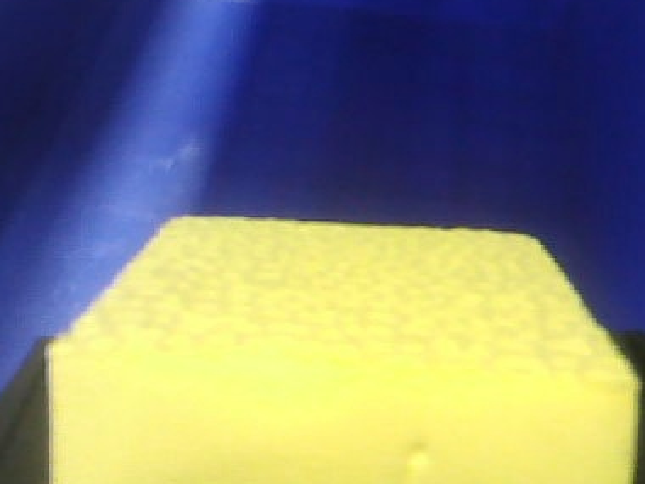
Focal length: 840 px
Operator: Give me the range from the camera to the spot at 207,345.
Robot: 3.1 in
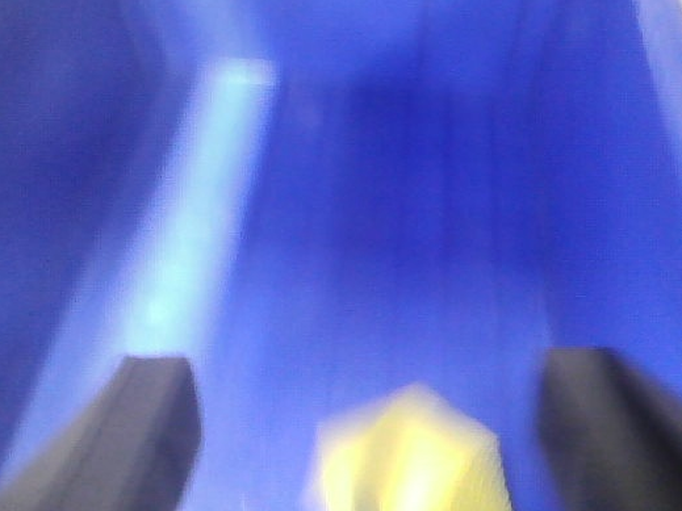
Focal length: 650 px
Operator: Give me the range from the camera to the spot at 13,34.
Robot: 13.9 in
